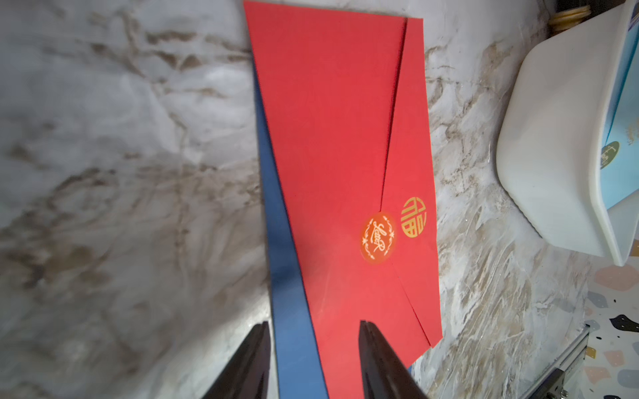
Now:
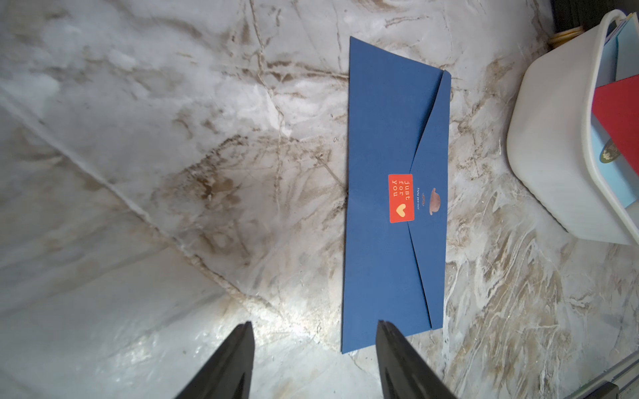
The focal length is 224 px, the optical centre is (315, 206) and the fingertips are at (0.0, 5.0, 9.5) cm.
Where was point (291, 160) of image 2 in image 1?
[203, 200]
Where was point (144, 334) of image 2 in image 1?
out of view
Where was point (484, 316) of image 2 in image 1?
[458, 343]
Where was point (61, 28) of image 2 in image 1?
out of view
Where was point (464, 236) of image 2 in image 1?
[444, 264]
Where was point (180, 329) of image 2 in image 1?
out of view
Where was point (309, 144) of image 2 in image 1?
[235, 173]
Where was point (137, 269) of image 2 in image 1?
out of view
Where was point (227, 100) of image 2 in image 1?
[63, 106]
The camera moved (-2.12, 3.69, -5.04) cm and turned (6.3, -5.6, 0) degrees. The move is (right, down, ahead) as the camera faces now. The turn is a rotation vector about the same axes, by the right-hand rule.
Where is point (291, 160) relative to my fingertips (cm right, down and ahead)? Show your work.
Match in image 1: (203, 200)
Lens distortion: small
Without the rotation = (203, 200) rotated by (-6.3, 5.6, 0) degrees = (229, 224)
Parallax in y = 224 - 160 = 64 px
Pixels from centre = 224 - 206 = 18 px
Depth = (focal length × move down - pixels from centre × move ahead) / parallax = (224 × 3.69 - 18 × (-5.04)) / 64 = (826.56 - (-90.72)) / 64 = 917.28 / 64 = 14.3 cm
Right of the camera ≈ -1.6 cm
Down from the camera ≈ -2.8 cm
From the fingertips = (right, down, depth) - fingertips = (-1.6, -2.8, 14.3) - (0.0, 5.0, 9.5) = (-1.6, -7.8, 4.8) cm
If I closed now, would that point be between the fingertips? no
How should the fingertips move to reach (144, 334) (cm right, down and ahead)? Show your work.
Match in image 1: out of view, so can't triangulate
Estimated depth ≈ 11.6 cm
Right of the camera ≈ -8.9 cm
Down from the camera ≈ 6.2 cm
From the fingertips = (right, down, depth) - fingertips = (-8.9, 6.2, 11.6) - (0.0, 5.0, 9.5) = (-8.9, 1.2, 2.1) cm
If I closed now, would that point be between the fingertips? no
